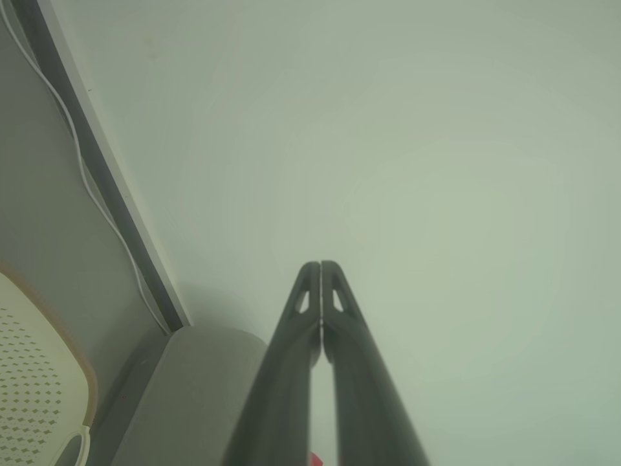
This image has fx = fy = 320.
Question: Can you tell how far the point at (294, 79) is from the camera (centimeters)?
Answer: 55.2

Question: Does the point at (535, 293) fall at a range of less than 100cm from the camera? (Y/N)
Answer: Y

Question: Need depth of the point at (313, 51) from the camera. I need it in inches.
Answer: 20.7

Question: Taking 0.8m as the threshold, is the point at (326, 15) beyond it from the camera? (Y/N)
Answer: N

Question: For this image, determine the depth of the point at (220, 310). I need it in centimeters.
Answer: 87.2

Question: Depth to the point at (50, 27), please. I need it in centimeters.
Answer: 53.5

